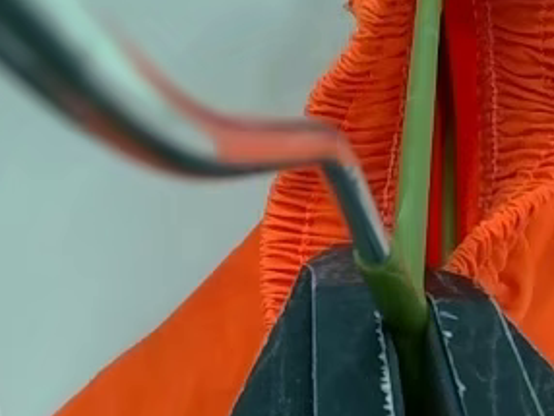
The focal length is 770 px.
What is the distance between the surface at x=322, y=337 and the surface at x=179, y=312, measured point to point? (Unit: metres)
Answer: ~0.205 metres
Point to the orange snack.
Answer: not found
Locate the gathered waistband and estimate the distance from the camera (metres).
Answer: x=492, y=33, 0.120 metres
Is the surface at x=446, y=225 more than 0.08 metres from where the picture was taken?
Answer: yep
